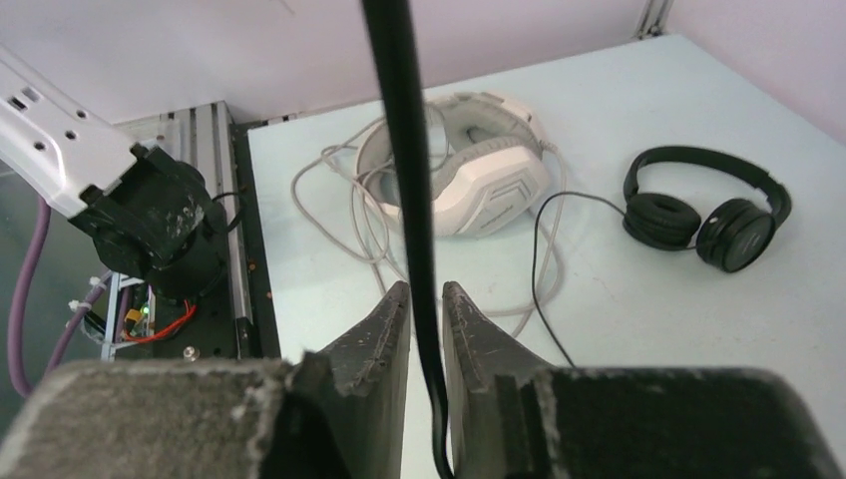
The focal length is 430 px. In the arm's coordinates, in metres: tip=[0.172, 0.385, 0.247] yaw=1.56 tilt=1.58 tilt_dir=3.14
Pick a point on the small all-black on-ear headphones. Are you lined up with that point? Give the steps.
Small all-black on-ear headphones: at (661, 220)
Going straight down, the gripper lands at: (438, 458)
Gap right in the image ≈ 0.218 m
Gap up in the image ≈ 0.195 m
Image right, in the arm's axes = (cos(yaw), sin(yaw)) = (cos(1.56), sin(1.56)) = (0.011, 1.000)
Image up, in the arm's axes = (-sin(yaw), cos(yaw)) = (-1.000, 0.011)
Move = gap right × image right + gap up × image up = 0.218 × (0.011, 1.000) + 0.195 × (-1.000, 0.011) = (-0.193, 0.220) m
New position = tip + move = (0.172, 0.385) + (-0.193, 0.220) = (-0.021, 0.605) m
Length of the move = √((-0.193)² + 0.220²) = 0.293 m
Lined up (within 0.02 m)? 0.293 ≥ 0.02, so no
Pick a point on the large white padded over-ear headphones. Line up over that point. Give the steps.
Large white padded over-ear headphones: at (492, 179)
Going straight down, the gripper lands at: (438, 458)
Gap right in the image ≈ 0.054 m
Gap up in the image ≈ 0.208 m
Image right, in the arm's axes = (cos(yaw), sin(yaw)) = (cos(1.56), sin(1.56)) = (0.011, 1.000)
Image up, in the arm's axes = (-sin(yaw), cos(yaw)) = (-1.000, 0.011)
Move = gap right × image right + gap up × image up = 0.054 × (0.011, 1.000) + 0.208 × (-1.000, 0.011) = (-0.207, 0.056) m
New position = tip + move = (0.172, 0.385) + (-0.207, 0.056) = (-0.035, 0.441) m
Length of the move = √((-0.207)² + 0.056²) = 0.214 m
Lined up before the move (within 0.02 m)? 0.214 ≥ 0.02, so no
